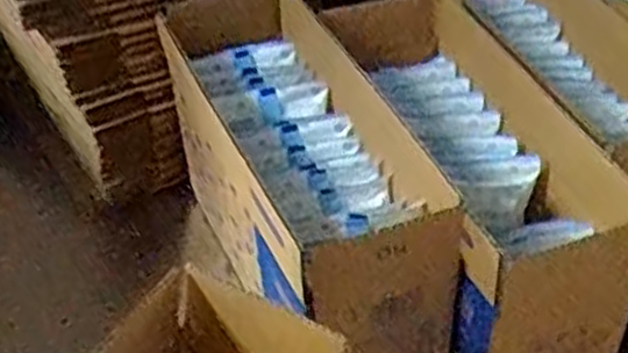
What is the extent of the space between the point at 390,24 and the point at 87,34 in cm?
20.1

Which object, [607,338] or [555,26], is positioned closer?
[607,338]

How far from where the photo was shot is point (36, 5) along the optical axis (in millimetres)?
529

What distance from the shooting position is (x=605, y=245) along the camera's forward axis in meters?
0.46

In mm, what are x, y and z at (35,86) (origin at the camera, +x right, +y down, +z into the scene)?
(-181, -58, 584)

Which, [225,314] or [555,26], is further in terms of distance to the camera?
[555,26]

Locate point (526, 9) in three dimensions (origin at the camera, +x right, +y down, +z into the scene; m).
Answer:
(0.157, -0.124, 0.669)

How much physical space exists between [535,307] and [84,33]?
325mm

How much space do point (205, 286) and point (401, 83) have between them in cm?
24.1

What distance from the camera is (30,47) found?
555mm

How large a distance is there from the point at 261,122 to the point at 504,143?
154mm

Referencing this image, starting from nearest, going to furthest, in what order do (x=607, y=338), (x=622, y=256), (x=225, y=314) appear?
(x=225, y=314) < (x=622, y=256) < (x=607, y=338)

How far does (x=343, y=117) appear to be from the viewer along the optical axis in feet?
1.89

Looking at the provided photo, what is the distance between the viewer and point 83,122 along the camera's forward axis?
0.62 m

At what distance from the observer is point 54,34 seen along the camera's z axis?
0.56 m

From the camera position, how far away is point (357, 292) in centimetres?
46.2

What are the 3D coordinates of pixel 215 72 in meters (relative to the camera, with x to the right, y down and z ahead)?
(-0.065, -0.069, 0.594)

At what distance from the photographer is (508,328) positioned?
19.10 inches

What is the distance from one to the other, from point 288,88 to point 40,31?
15.6 centimetres

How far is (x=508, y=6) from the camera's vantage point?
67.6cm

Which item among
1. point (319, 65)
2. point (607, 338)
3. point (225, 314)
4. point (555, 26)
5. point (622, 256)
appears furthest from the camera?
point (555, 26)

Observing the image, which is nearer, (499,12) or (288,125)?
(288,125)
